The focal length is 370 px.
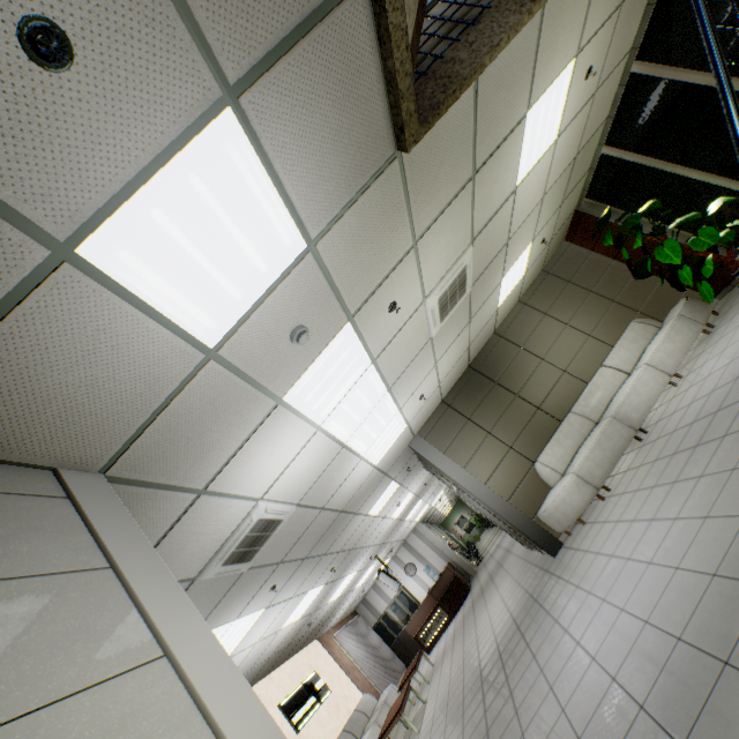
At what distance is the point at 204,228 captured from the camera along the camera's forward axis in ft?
6.34

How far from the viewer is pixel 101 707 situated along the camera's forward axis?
3.90 ft

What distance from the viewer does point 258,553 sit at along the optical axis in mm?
4664

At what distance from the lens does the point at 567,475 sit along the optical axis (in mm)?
6375

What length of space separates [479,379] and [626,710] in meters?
6.03

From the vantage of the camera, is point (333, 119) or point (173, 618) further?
point (333, 119)

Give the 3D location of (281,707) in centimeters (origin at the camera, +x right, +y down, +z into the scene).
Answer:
(-215, 823, 901)

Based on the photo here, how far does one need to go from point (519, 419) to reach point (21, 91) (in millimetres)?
7891

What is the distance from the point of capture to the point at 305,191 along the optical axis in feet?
7.54

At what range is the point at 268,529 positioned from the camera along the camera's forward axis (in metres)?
4.51

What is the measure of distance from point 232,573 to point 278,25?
5025mm

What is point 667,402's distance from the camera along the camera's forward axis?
6.26 m

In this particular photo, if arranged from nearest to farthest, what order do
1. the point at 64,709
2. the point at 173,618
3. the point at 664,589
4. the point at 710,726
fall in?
the point at 64,709
the point at 173,618
the point at 710,726
the point at 664,589

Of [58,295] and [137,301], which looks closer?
[58,295]

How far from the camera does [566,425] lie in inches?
284

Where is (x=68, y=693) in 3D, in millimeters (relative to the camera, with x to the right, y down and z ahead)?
(-943, 1015, 1158)

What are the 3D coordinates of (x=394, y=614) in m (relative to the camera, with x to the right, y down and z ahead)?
(1.11, 11.02, 16.59)

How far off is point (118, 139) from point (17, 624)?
178 centimetres

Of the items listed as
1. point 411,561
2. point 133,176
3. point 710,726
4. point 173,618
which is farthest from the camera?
point 411,561

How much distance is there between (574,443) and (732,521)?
4.36 meters

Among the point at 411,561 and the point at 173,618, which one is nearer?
the point at 173,618

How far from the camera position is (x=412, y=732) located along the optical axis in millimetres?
7918

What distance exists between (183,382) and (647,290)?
9.34 meters
